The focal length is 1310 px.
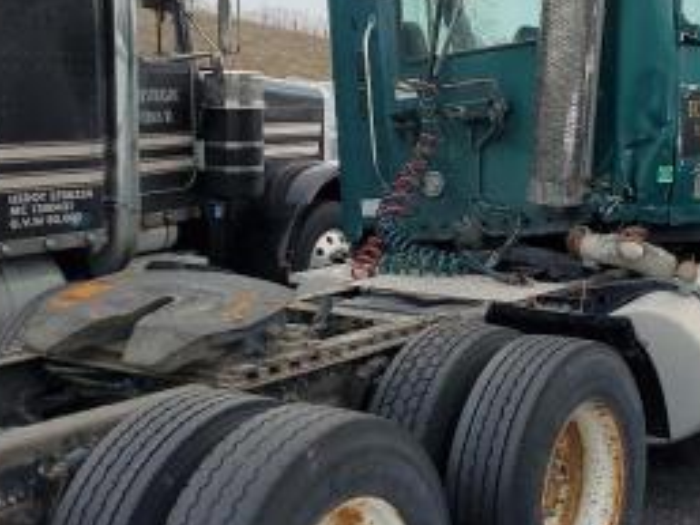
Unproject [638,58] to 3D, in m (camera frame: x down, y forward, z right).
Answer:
(-0.88, 5.64, 1.25)

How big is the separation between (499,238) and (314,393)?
2.16m

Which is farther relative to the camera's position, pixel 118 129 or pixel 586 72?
pixel 118 129

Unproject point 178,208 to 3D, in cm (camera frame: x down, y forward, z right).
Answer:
(-33, 783, -103)

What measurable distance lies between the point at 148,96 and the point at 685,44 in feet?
10.4

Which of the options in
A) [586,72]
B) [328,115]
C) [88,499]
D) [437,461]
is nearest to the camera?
[88,499]

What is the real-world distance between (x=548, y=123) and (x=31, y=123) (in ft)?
8.43

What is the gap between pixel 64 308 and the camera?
14.2ft

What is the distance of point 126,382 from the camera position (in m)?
4.31

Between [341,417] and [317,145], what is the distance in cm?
662

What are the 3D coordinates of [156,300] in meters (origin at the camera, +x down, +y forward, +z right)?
(0.12, 4.22, -0.62)

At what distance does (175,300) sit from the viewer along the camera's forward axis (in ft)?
13.8

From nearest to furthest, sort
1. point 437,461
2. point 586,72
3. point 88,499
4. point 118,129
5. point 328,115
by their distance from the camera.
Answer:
point 88,499 → point 437,461 → point 586,72 → point 118,129 → point 328,115

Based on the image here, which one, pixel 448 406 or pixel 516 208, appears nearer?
pixel 448 406

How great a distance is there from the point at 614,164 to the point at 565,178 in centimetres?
38

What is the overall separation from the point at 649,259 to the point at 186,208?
3255 millimetres

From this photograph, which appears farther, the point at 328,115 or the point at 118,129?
the point at 328,115

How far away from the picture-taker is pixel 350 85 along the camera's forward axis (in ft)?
22.5

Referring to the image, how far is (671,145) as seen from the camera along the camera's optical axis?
5.68 metres

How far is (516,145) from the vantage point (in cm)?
600

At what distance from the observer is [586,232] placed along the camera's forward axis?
19.0ft

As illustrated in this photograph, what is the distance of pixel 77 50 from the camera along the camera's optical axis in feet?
21.7

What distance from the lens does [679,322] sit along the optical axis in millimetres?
5217
